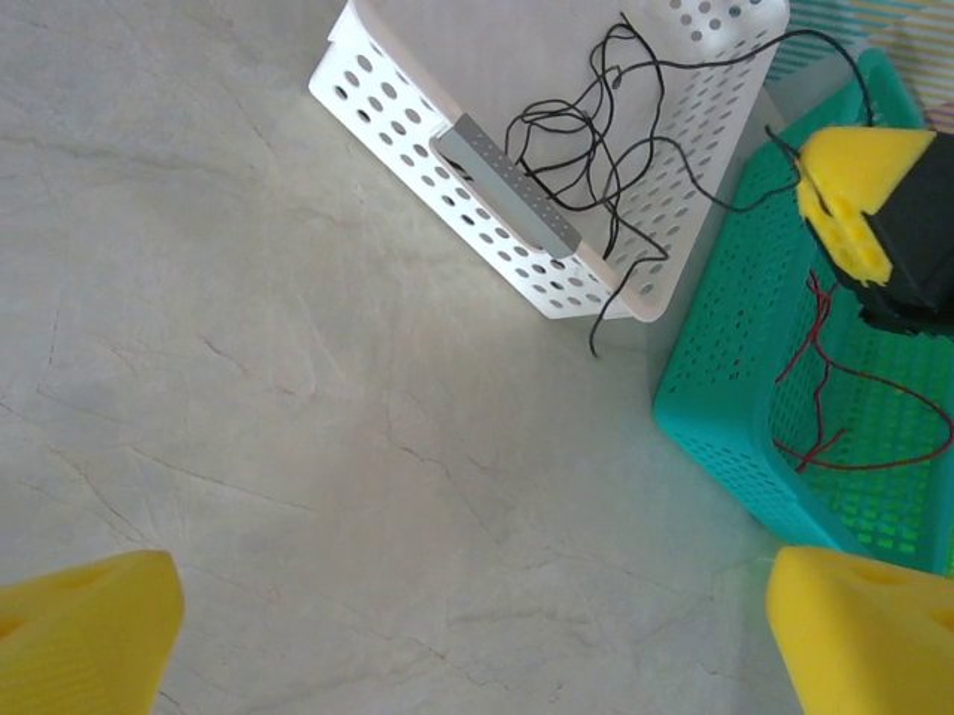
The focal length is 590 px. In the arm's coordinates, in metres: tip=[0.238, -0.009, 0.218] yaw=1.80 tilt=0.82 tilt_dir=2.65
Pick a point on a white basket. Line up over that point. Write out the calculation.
White basket: pixel (434, 166)
Spot straight below the gripper: (207, 490)
Offset right in the image: about 0.087 m
Offset up in the image: about 0.152 m
Image right, in the arm's axes = (cos(yaw), sin(yaw)) = (cos(1.80), sin(1.80)) = (-0.227, 0.974)
Image up, in the arm's axes = (-sin(yaw), cos(yaw)) = (-0.974, -0.227)
Move = offset right * image right + offset up * image up = 0.087 * (-0.227, 0.974) + 0.152 * (-0.974, -0.227) = (-0.168, 0.050) m
New position = tip + move = (0.238, -0.009) + (-0.168, 0.050) = (0.070, 0.041) m
Length of the move = sqrt((-0.168)^2 + 0.050^2) = 0.175 m
Lined up before the move (within 0.02 m)? 0.175 >= 0.02, so no
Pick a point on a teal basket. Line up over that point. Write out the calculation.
Teal basket: pixel (716, 388)
Spot straight below the gripper: (207, 490)
Offset right in the image: about 0.275 m
Offset up in the image: about 0.050 m
Image right, in the arm's axes = (cos(yaw), sin(yaw)) = (cos(1.80), sin(1.80)) = (-0.227, 0.974)
Image up, in the arm's axes = (-sin(yaw), cos(yaw)) = (-0.974, -0.227)
Move = offset right * image right + offset up * image up = 0.275 * (-0.227, 0.974) + 0.050 * (-0.974, -0.227) = (-0.111, 0.257) m
New position = tip + move = (0.238, -0.009) + (-0.111, 0.257) = (0.127, 0.248) m
Length of the move = sqrt((-0.111)^2 + 0.257^2) = 0.280 m
Lined up before the move (within 0.02 m)? 0.280 >= 0.02, so no
